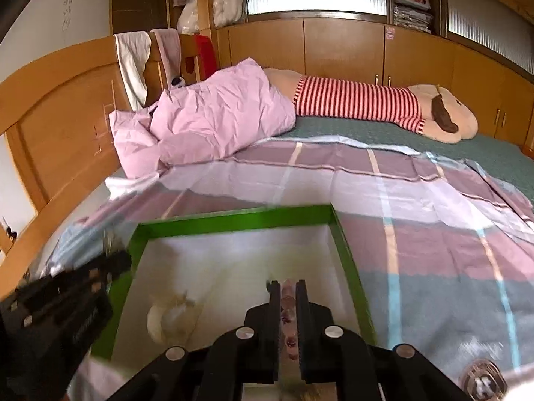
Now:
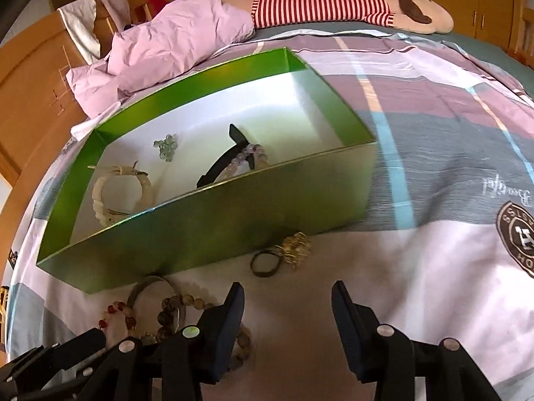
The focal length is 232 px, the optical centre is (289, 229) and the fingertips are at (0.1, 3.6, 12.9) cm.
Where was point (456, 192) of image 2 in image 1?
[435, 359]
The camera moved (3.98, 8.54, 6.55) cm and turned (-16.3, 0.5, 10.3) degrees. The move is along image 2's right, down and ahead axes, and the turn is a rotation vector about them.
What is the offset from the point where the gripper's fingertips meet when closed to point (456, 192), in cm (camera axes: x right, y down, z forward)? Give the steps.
In image 1: (435, 359)
Lens distortion: too large to triangulate
Depth by eye ≈ 15.2 cm
Right of the camera ≈ 13.7 cm
Down from the camera ≈ -3.0 cm
From the fingertips = (right, down, depth) - fingertips = (13.7, -3.0, 15.2) - (0.1, 3.6, 12.9) = (13.6, -6.6, 2.3) cm
Between the fingers? no
